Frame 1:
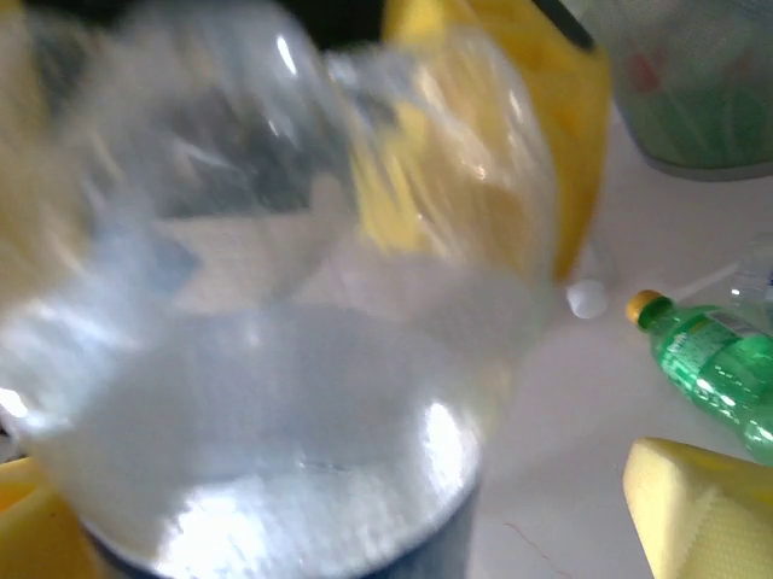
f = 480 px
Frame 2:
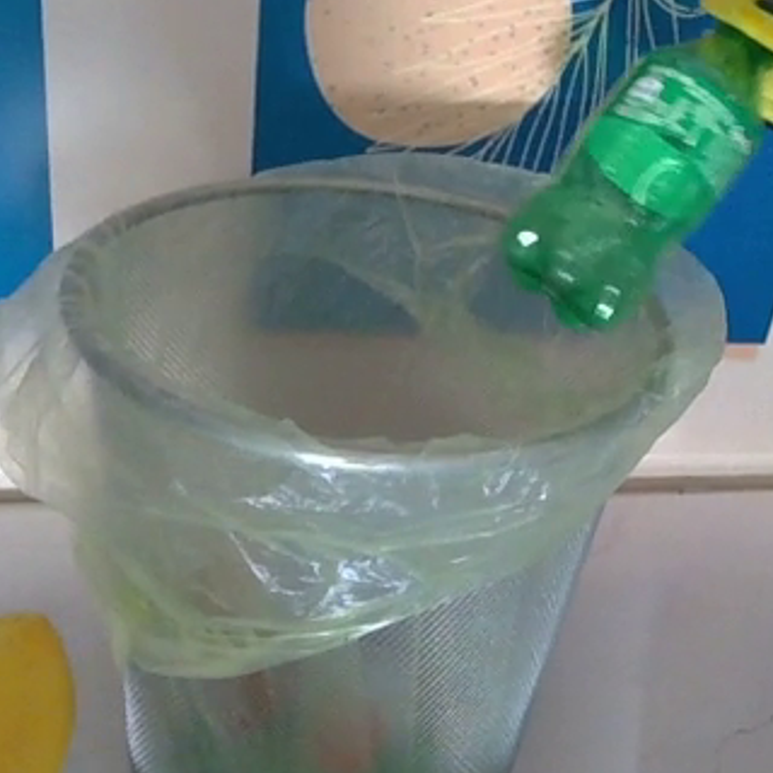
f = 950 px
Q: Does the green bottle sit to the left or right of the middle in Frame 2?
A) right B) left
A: A
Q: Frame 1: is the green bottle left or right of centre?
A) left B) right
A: B
